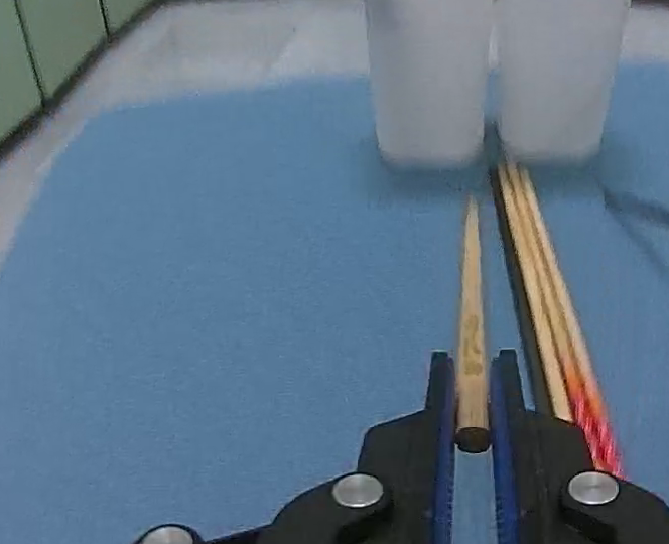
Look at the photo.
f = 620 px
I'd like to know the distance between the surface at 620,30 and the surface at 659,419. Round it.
approximately 8 in
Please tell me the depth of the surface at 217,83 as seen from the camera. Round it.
approximately 63 in
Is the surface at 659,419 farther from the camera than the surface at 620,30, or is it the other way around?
the surface at 620,30
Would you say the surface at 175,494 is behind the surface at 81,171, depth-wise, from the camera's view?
no
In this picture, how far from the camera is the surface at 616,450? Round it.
approximately 8 in
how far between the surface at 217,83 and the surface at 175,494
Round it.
approximately 60 in
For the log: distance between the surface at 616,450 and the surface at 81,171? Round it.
approximately 15 in
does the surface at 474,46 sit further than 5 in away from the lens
yes
